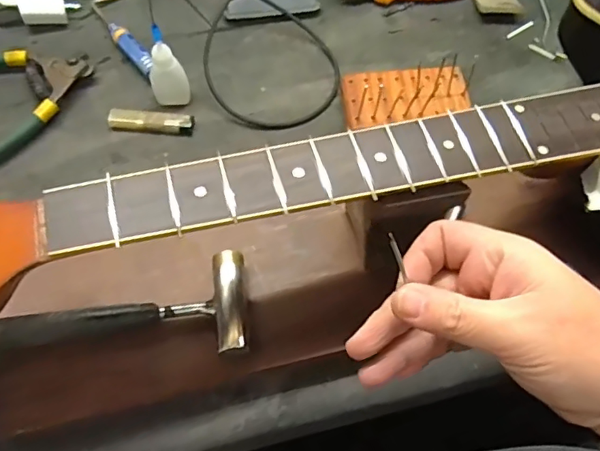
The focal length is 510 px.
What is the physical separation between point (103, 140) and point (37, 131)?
0.198 feet

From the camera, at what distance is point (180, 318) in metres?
0.375

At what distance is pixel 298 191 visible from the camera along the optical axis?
1.037 feet

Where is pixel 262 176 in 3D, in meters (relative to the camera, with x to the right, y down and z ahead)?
(-0.023, -0.030, 0.321)

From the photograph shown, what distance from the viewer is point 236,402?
0.382m

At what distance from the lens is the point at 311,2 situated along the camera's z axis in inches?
23.19

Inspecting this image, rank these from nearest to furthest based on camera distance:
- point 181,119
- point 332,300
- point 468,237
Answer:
point 468,237 → point 332,300 → point 181,119

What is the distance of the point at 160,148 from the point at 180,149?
21mm

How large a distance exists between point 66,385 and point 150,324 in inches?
2.65

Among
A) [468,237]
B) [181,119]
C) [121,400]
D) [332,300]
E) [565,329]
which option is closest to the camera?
[565,329]

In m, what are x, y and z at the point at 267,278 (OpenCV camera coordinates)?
(-0.026, 0.042, 0.406)

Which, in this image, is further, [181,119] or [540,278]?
[181,119]

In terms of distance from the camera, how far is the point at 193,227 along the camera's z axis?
302 mm

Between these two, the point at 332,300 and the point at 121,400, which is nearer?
the point at 121,400

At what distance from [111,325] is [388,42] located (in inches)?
16.40

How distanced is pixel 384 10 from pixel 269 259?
0.355 metres

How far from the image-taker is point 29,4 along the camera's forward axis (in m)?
0.562

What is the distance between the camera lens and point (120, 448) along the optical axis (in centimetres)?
36.8

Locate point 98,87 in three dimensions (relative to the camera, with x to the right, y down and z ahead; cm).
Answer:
(-20.4, -13.9, 53.9)

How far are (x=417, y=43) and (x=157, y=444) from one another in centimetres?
47.9

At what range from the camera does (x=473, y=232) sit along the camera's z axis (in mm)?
281

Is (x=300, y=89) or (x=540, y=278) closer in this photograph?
(x=540, y=278)

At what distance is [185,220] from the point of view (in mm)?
303
